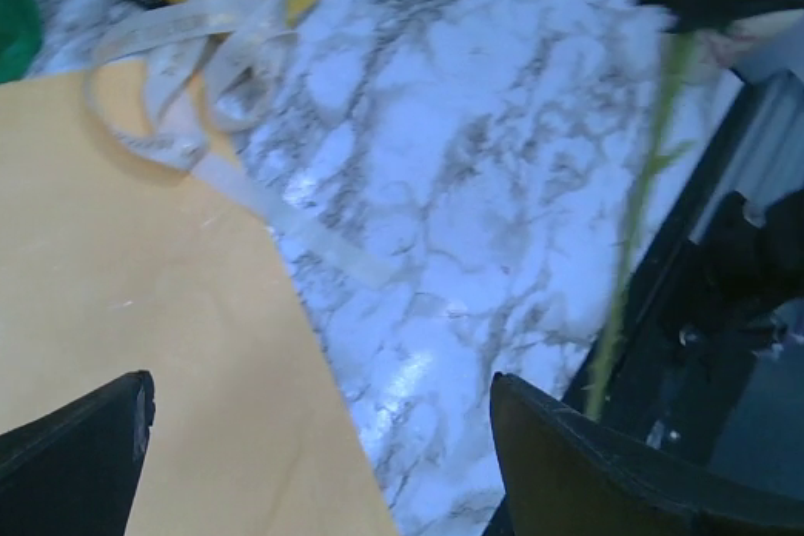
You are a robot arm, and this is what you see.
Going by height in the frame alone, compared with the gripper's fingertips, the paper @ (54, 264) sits higher.
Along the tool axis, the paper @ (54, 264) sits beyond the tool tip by 21.3 centimetres.
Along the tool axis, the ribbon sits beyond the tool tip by 37.4 centimetres.
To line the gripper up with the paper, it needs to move 19.6 centimetres left.
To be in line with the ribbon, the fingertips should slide 12.3 centimetres left.
